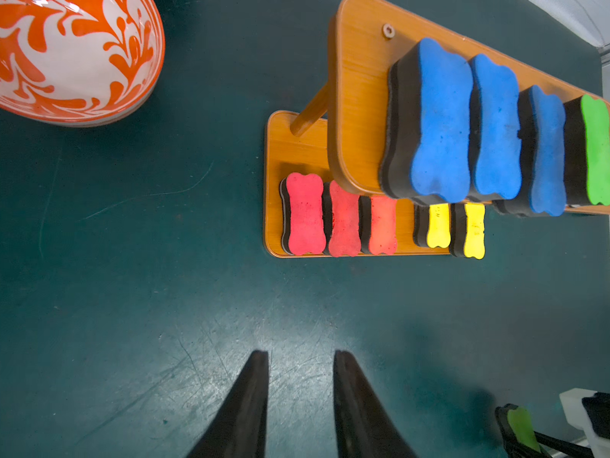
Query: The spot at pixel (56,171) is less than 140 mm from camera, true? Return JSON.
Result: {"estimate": false}
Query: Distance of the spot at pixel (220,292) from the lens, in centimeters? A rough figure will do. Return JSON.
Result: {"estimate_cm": 23}
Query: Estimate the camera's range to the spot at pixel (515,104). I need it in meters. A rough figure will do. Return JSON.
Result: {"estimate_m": 0.14}
